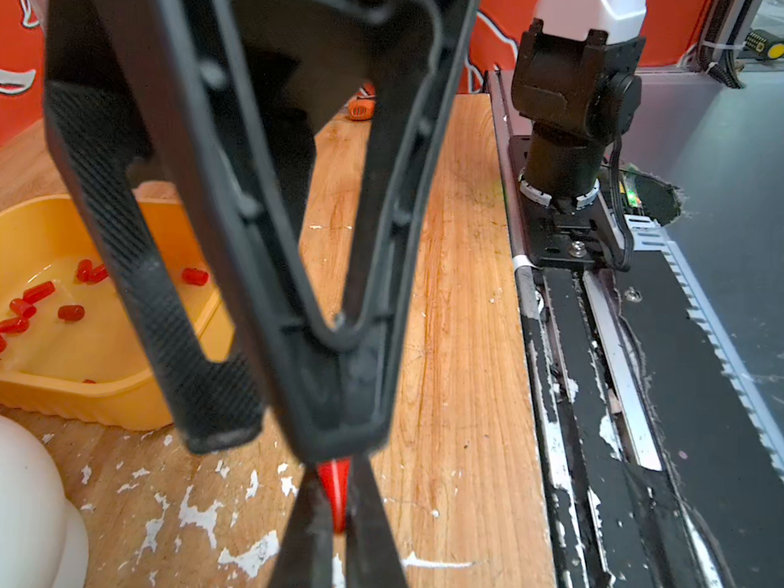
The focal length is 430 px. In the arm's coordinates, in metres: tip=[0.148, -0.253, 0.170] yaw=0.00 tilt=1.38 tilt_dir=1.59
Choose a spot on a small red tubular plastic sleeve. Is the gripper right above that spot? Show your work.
Small red tubular plastic sleeve: at (334, 497)
Spot straight below the gripper: below the picture
Offset right in the picture ≈ 0.001 m
Offset up in the picture ≈ -0.009 m, after correcting for the viewing angle (in raw pixels, the point is above the landing spot)
Picture right, in the arm's axes = (cos(yaw), sin(yaw)) = (cos(0.00), sin(0.00)) = (1.000, 0.000)
Picture up, in the arm's axes = (-sin(yaw), cos(yaw)) = (0.000, 1.000)
Move = offset right × picture right + offset up × picture up = 0.001 × (1.000, 0.000) + (-0.009) × (0.000, 1.000) = (0.001, -0.009) m
New position = tip + move = (0.148, -0.253) + (0.001, -0.009) = (0.149, -0.262) m
Distance to move = √(0.001² + (-0.009)²) = 0.009 m
Lined up (within 0.02 m)? 0.009 < 0.02, so yes
